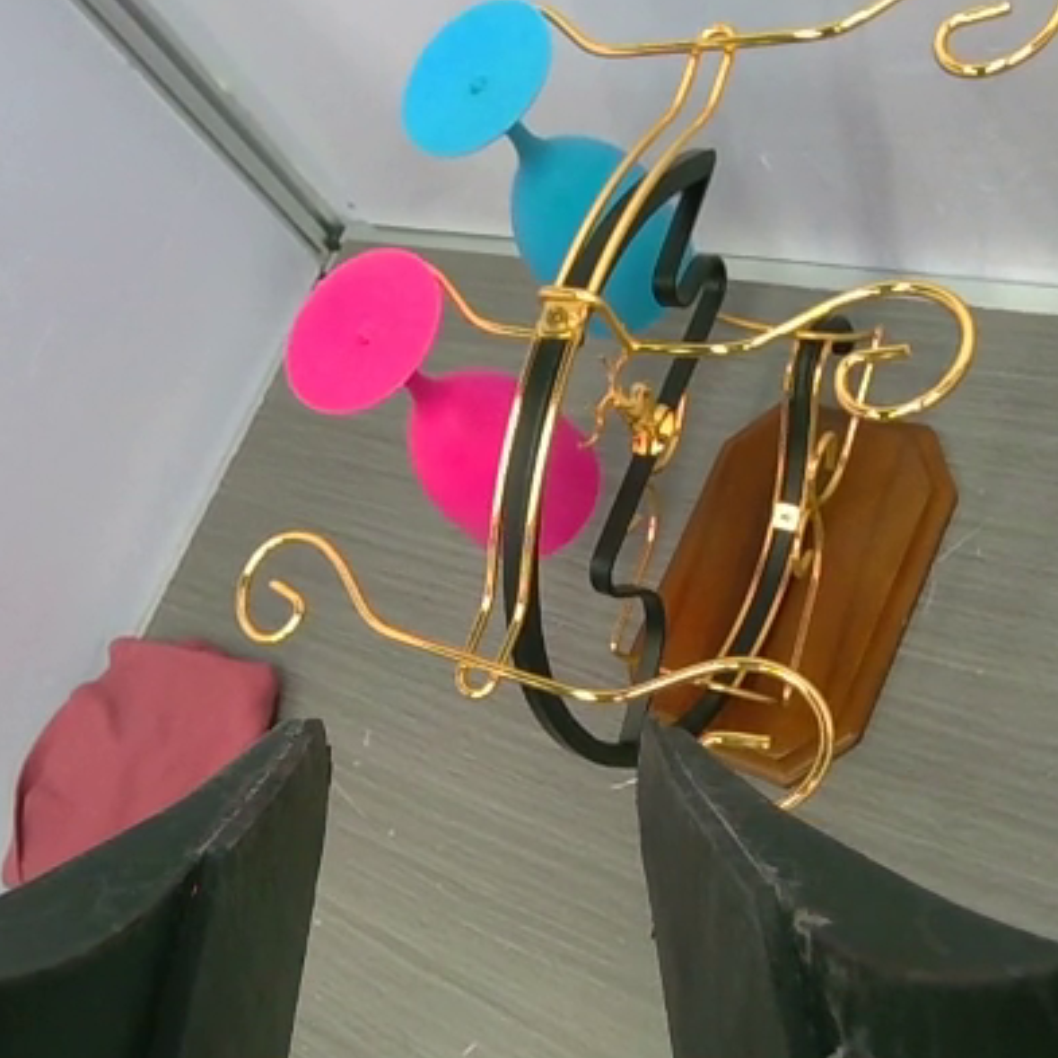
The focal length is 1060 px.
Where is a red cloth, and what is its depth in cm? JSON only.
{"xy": [170, 712], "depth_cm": 74.6}
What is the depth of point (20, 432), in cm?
76.8
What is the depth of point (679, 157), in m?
0.394
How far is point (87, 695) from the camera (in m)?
0.786
